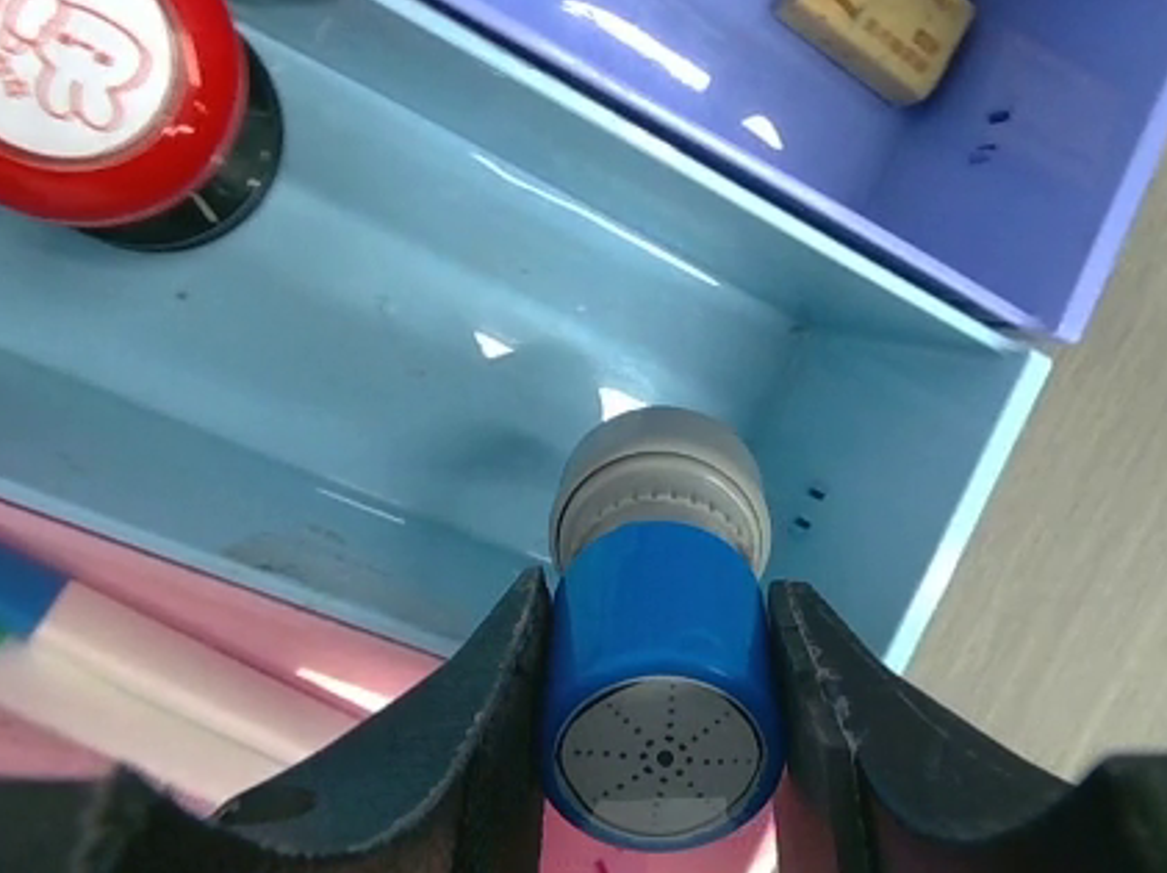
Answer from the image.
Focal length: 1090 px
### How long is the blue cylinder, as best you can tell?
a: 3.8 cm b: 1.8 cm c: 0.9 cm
a

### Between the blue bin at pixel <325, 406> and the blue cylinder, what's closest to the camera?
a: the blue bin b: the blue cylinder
b

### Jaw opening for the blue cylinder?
2.3 cm.

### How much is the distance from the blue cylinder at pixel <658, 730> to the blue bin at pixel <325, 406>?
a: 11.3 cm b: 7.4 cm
a

